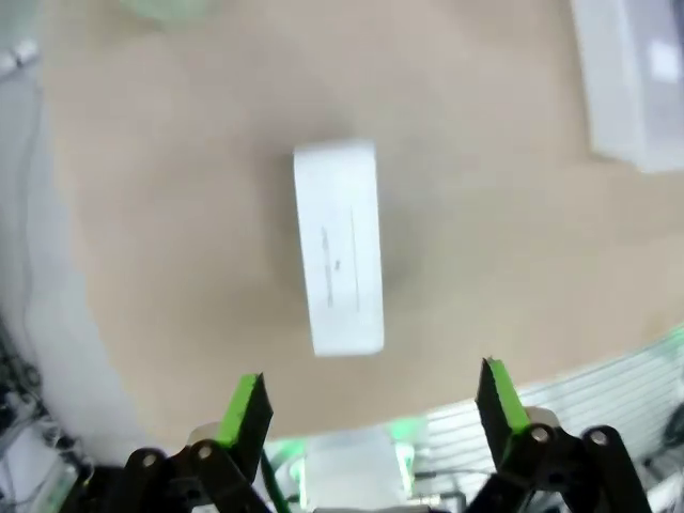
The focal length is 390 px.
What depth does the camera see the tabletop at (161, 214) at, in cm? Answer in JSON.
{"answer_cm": 29}

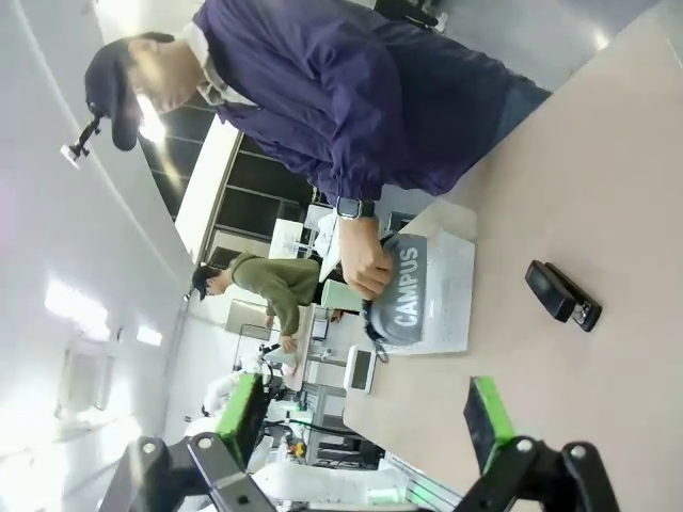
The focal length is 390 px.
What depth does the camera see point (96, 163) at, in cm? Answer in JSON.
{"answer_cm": 227}

